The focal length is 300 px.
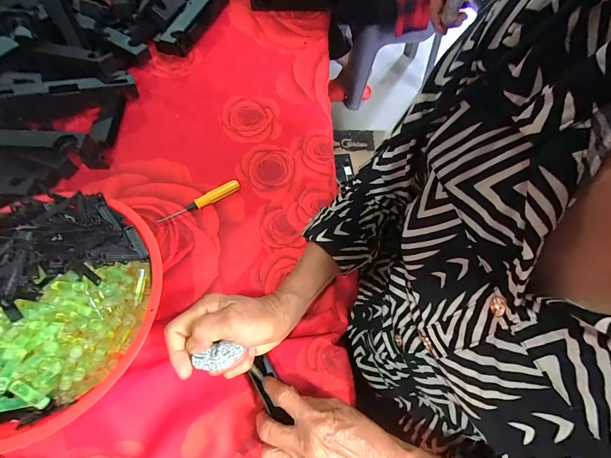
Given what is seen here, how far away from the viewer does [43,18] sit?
1.788 feet

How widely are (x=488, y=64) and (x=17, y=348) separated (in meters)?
0.465

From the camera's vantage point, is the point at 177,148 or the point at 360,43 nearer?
the point at 177,148

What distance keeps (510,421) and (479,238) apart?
122 millimetres

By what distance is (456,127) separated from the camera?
22.7 cm

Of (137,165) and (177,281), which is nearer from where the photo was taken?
(177,281)

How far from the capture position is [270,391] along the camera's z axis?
29.7cm

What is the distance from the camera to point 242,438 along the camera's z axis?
305 millimetres

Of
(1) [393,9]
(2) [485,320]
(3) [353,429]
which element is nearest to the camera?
(2) [485,320]

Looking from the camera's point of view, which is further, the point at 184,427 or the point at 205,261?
the point at 205,261

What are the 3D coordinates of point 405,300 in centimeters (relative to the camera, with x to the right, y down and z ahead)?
(10.9, 7.7, 33.1)

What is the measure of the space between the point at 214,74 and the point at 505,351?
0.603 m

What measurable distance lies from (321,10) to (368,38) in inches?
14.34

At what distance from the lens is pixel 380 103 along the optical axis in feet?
4.157

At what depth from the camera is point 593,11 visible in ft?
0.507

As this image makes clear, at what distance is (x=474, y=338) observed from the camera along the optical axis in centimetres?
21.9

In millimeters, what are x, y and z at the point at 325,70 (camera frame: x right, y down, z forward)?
(38, -299, 575)

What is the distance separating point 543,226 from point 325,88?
47.7cm

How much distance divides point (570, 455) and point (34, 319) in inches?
17.78

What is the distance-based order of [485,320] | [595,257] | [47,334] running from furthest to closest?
[47,334]
[485,320]
[595,257]

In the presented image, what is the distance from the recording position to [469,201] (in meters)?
0.221

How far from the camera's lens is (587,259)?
0.153 m

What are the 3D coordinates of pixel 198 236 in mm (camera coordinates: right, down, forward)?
(-147, 10, 416)
